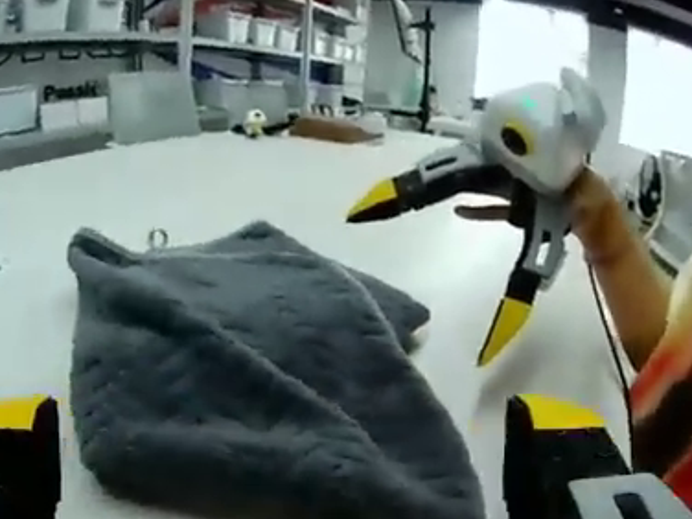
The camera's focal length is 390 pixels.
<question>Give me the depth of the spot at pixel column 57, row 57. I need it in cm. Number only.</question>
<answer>183.8</answer>
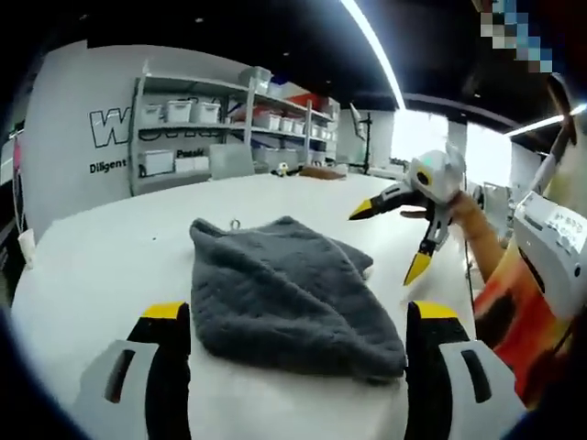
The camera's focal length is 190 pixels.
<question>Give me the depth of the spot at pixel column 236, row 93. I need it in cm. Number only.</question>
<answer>228.7</answer>
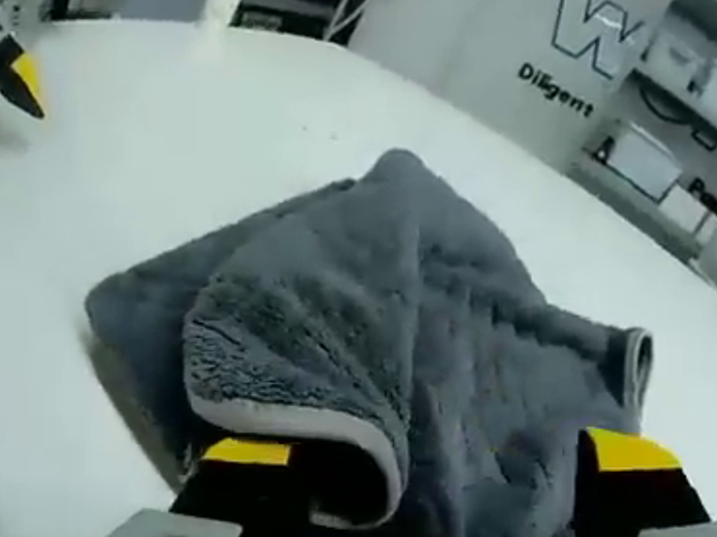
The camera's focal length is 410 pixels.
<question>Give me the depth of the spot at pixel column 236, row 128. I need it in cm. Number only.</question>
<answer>36.5</answer>
